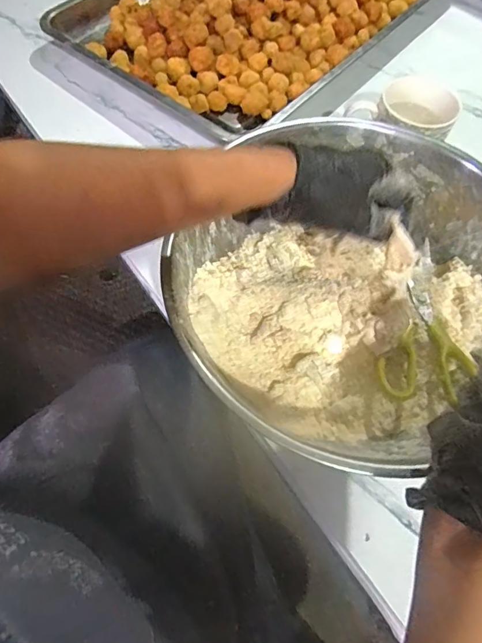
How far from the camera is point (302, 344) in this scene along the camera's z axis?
0.385m

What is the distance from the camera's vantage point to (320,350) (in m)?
0.384

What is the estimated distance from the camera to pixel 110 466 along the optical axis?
42.6 centimetres

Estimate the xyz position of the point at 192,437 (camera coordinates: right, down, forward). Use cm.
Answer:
(-5.5, 13.0, 51.1)

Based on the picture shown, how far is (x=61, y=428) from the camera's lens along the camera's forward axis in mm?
450

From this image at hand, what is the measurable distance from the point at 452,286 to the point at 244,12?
1.617 feet

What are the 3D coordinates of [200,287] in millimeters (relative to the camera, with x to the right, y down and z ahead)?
(-36, -30, 386)

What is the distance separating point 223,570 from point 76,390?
0.234 meters

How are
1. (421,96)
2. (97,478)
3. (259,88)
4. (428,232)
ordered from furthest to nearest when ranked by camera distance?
(259,88), (421,96), (428,232), (97,478)

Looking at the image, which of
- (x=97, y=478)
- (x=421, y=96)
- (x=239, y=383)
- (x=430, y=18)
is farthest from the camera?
(x=430, y=18)

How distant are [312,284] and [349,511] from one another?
0.628 ft

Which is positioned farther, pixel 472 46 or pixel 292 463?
pixel 472 46

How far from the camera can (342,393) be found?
1.266 feet

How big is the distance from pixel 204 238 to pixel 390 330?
0.182m

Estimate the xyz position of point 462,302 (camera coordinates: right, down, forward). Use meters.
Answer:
(0.196, -0.018, 0.410)

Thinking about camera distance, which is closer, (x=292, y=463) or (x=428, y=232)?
(x=292, y=463)

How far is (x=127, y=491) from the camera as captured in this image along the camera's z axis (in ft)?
1.380

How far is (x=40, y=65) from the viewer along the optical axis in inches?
24.55

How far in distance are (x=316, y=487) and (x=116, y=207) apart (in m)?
0.283

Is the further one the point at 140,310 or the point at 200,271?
the point at 140,310

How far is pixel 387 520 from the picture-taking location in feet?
1.239

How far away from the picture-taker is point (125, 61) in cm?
59.3

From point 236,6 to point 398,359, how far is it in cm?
54.6
